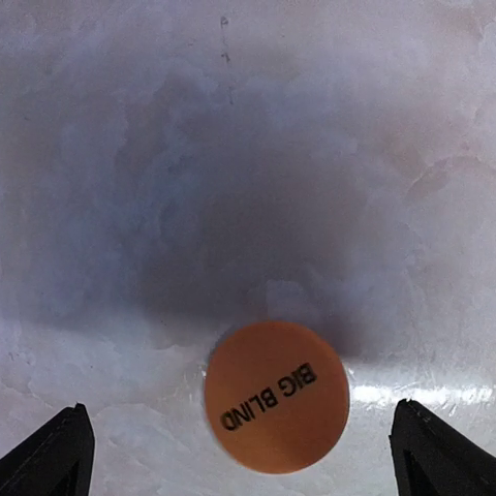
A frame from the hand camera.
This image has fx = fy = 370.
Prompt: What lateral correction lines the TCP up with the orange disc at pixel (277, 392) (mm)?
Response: 11 mm right.

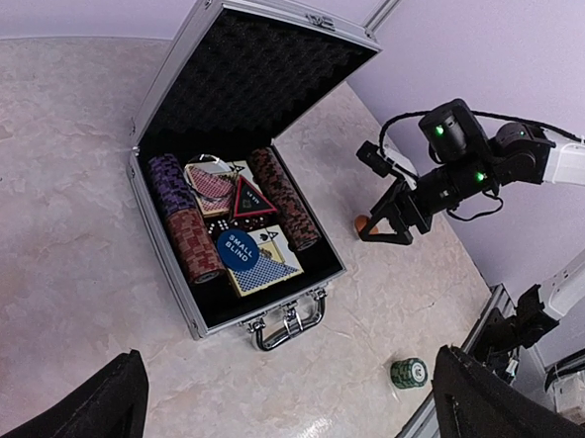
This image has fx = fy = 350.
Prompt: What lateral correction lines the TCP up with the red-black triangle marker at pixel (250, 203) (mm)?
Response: 38 mm left.

